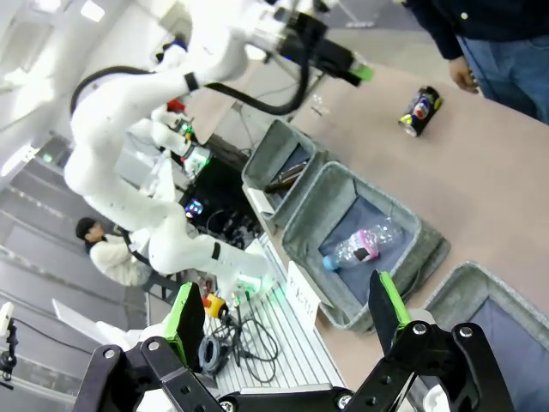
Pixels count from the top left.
Is it the case that pixel (140, 15) lies farther from the camera than pixel (257, 158)? Format: JSON
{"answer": true}
Is pixel (225, 246) in excess of 20 in from the lens? Format: JSON
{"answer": true}
How far off is pixel (257, 176) from whoever took this picture in inches? Format: JSON
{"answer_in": 39.1}
the depth at pixel (222, 385) in inches? Format: JSON
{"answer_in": 37.4}
